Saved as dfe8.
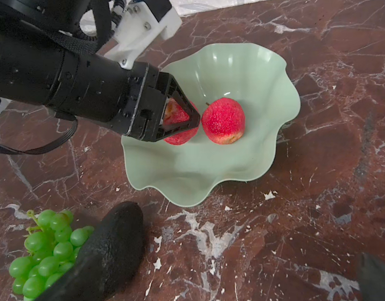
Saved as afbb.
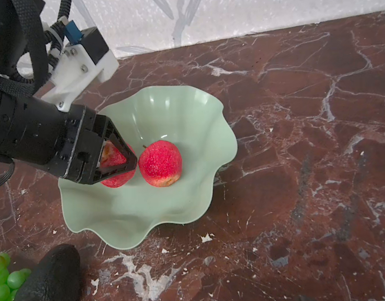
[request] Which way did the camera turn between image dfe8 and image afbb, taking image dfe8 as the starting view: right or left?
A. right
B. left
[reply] A
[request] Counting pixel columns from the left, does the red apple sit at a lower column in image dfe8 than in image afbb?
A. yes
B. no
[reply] B
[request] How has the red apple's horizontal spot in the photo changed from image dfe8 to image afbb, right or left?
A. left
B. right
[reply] A
